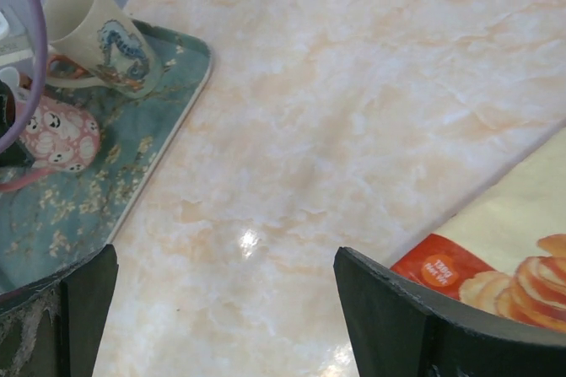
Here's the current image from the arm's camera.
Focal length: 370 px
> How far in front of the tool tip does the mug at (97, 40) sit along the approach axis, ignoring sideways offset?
~32.8 centimetres
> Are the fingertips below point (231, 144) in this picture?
yes
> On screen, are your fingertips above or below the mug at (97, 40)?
below
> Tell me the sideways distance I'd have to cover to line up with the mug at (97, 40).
left by 15.2 centimetres
